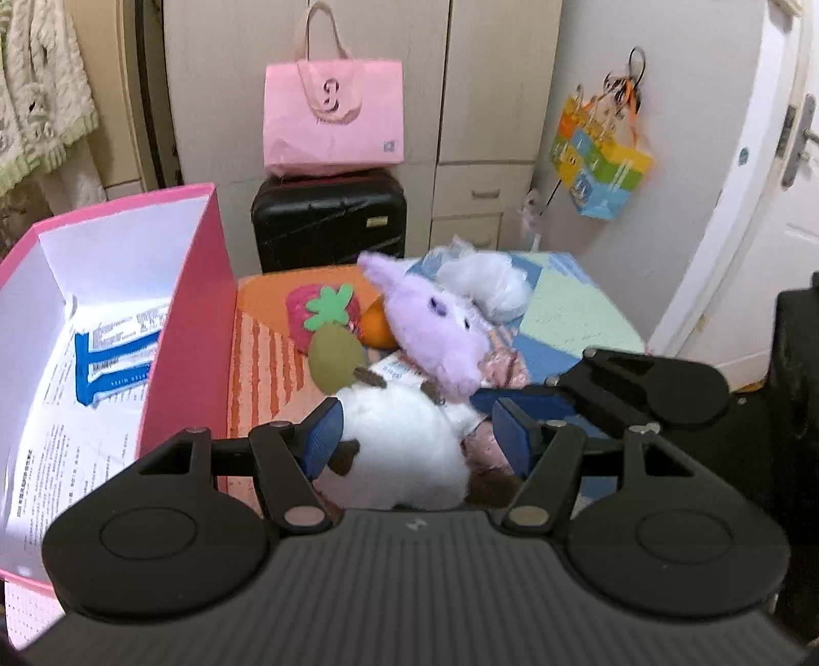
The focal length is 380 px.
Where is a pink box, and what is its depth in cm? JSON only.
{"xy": [154, 244], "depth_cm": 27.1}
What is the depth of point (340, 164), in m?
0.796
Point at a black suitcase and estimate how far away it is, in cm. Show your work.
Pixel: (308, 223)
Edge pixels: (253, 227), (406, 211)
Span in the image = √((406 - 253)² + (227 - 211)²) = 154 px
True span ≈ 34.6 cm
Distance = focal length · true span / span in the image = 380 · 34.6 / 154 = 85.4 cm
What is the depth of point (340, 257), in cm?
86.7
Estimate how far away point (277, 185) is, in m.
0.824
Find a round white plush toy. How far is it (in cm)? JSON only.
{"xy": [410, 461], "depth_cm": 16.7}
